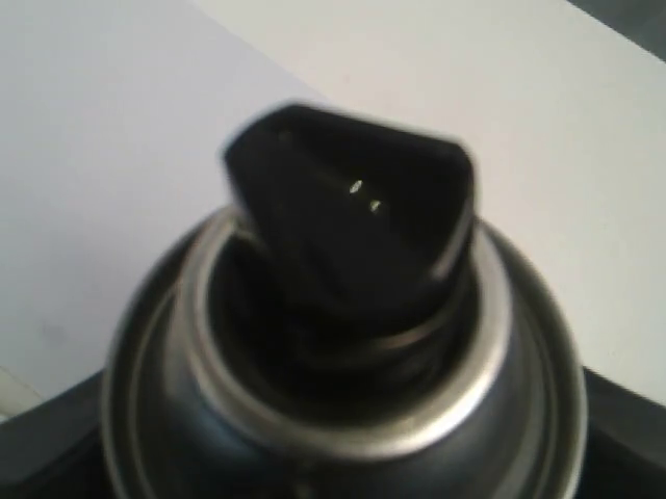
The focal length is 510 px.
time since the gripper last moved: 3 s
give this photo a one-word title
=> closeup
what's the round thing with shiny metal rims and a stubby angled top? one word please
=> can
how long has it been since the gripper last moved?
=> 3 seconds
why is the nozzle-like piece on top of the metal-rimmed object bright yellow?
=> it's not yellow, the piece on top is black.
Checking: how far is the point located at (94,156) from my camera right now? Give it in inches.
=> Approx. 11.0 inches
